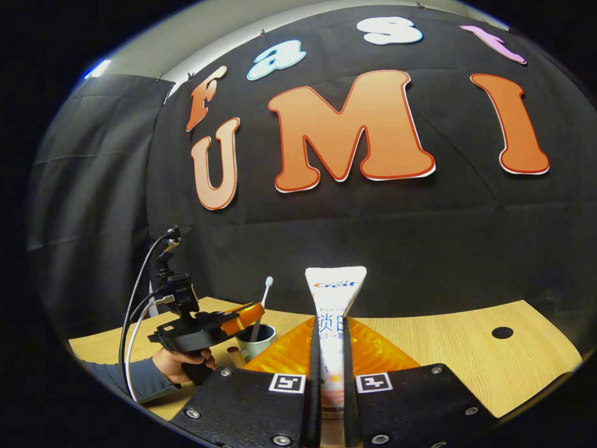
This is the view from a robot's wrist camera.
Could you work out the distance between pixel (322,135) and the grey-green cup at (255,345)? Answer in a sentence.
My estimate is 47.7 cm.
What depth would a depth sensor at the camera report for pixel (304,140)? Tell me briefly.
Roughly 43.9 cm from the viewpoint.
camera to pixel (329,143) distance pls
Tell me briefly.
41.3 cm, roughly.
